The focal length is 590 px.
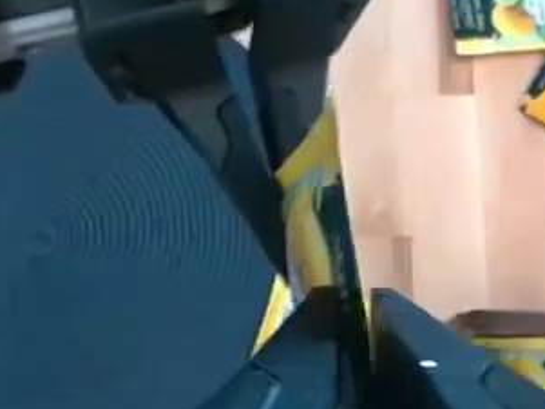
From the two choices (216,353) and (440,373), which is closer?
(440,373)

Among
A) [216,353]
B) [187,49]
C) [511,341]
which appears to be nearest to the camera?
[187,49]

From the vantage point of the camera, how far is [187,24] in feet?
0.438

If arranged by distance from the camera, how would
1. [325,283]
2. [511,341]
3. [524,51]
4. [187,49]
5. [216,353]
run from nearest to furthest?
[325,283], [187,49], [511,341], [216,353], [524,51]

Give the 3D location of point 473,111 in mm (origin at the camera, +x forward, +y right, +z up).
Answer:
(378, 132, 61)

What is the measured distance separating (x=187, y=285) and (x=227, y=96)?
0.785ft

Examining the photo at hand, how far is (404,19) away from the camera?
0.407 metres

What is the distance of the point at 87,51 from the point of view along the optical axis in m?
0.134

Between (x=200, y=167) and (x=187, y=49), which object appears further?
(x=200, y=167)

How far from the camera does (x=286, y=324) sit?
8.7 cm

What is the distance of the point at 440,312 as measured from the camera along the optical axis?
13.49 inches

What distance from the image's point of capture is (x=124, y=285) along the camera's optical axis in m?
0.375

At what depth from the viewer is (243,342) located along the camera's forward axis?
35.3 centimetres

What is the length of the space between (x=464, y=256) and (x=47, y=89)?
1.010ft

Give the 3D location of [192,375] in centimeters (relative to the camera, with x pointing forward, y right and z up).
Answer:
(35.1, -4.7, -10.2)

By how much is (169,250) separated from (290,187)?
25.3 centimetres

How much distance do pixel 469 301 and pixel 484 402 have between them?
29.7cm

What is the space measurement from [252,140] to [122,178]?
0.268 m

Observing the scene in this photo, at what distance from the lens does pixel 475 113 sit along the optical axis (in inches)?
14.87

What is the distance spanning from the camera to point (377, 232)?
36.3 centimetres

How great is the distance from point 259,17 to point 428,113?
266mm

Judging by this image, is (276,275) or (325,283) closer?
(325,283)

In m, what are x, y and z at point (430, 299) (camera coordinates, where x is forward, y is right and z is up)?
(0.346, 0.095, -0.057)
